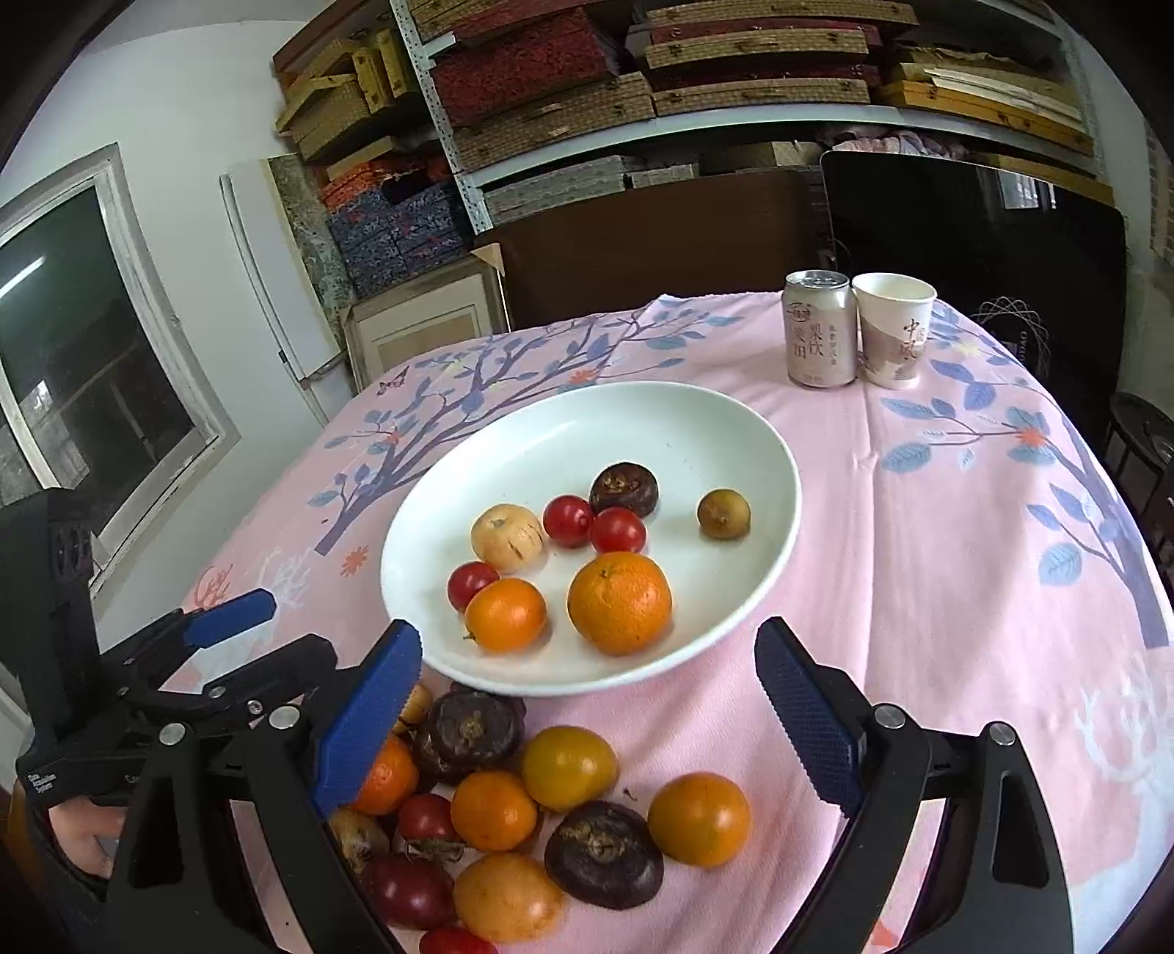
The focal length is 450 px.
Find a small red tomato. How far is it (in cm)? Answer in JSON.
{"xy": [569, 514], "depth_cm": 25.8}
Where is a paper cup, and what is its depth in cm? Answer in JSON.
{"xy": [894, 306], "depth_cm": 25.5}
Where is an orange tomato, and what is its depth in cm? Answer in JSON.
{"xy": [495, 816], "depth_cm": 14.1}
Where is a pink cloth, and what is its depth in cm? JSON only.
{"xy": [972, 568], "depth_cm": 16.9}
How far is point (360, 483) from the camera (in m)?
0.429
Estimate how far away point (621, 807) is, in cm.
14.4
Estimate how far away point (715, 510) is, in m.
0.231
